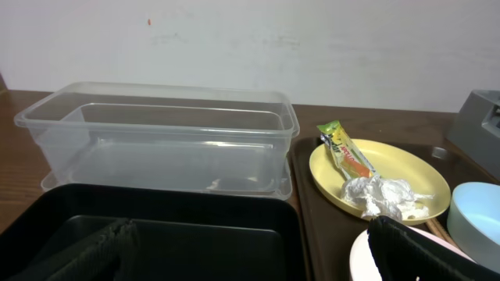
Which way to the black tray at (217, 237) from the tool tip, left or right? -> Going by the photo, left.
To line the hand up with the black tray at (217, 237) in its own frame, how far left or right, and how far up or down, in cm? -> The alignment correction needed for the black tray at (217, 237) in the gripper frame is 3.8 cm to the left and 14.7 cm down.
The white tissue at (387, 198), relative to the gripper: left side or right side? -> The white tissue at (387, 198)? right.
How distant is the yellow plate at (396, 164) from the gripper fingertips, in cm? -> I'd put it at 38.3 cm.
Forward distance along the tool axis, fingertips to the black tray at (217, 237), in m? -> The black tray at (217, 237) is 0.134 m ahead.
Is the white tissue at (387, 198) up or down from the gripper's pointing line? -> For pointing at the white tissue at (387, 198), the required vertical shift in the gripper's own frame is down.
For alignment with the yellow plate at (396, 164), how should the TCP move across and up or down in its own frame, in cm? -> It's 23.0 cm to the right and 13.7 cm down in the gripper's frame.
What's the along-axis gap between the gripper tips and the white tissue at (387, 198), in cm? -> Roughly 15.5 cm ahead of the tips.
